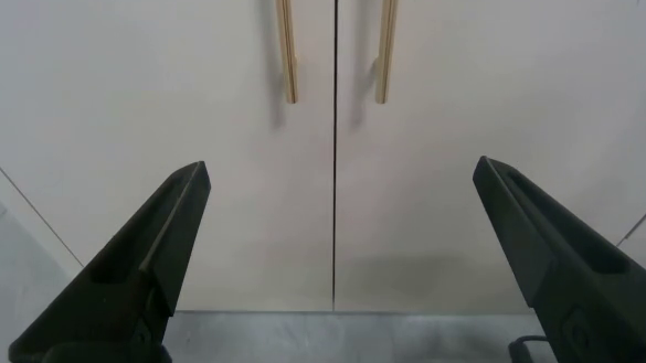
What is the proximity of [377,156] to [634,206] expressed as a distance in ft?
1.134

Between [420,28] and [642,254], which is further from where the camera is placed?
[642,254]

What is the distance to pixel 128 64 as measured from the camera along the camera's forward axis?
0.994 ft

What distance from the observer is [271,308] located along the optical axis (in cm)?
63.8

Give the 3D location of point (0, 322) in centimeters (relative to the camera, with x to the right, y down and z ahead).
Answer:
(-41.3, 18.1, 44.3)

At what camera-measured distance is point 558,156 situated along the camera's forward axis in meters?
0.390

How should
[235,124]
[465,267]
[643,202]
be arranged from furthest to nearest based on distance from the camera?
[465,267]
[643,202]
[235,124]

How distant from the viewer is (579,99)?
34.0 centimetres

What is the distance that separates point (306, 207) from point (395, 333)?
0.455 m

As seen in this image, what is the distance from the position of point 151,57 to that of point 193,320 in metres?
0.635

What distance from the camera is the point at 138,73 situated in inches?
12.17

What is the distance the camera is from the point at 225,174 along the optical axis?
0.399 meters

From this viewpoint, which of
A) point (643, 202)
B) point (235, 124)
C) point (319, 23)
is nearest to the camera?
point (319, 23)

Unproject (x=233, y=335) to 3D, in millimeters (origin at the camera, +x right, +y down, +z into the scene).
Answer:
(-191, 328, 749)

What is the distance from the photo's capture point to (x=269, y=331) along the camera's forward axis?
29.79 inches

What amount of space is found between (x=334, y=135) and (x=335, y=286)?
31.3cm

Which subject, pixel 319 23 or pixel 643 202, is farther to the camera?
pixel 643 202

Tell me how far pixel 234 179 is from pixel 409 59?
223 millimetres

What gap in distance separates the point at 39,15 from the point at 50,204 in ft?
0.808

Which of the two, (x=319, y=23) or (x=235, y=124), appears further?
(x=235, y=124)

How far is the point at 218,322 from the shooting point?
0.769m

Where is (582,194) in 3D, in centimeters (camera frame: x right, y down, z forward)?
(31.2, 1.6, 43.4)

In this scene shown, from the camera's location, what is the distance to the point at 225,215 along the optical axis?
0.450 m
